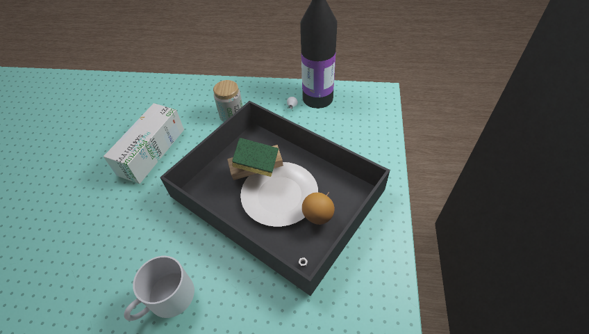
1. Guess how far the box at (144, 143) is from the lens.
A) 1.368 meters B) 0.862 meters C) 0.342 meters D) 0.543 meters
B)
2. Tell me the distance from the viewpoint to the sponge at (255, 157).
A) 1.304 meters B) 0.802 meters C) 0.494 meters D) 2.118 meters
B)
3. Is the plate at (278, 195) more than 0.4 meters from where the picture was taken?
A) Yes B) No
A)
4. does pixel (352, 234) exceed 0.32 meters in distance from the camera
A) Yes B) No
A)
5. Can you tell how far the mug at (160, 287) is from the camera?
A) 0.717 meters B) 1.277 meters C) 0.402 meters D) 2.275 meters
A)
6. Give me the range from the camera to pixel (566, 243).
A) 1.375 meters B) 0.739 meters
B)
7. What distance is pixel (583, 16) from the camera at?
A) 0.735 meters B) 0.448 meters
A)
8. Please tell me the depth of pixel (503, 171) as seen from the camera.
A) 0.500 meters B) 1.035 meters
B)
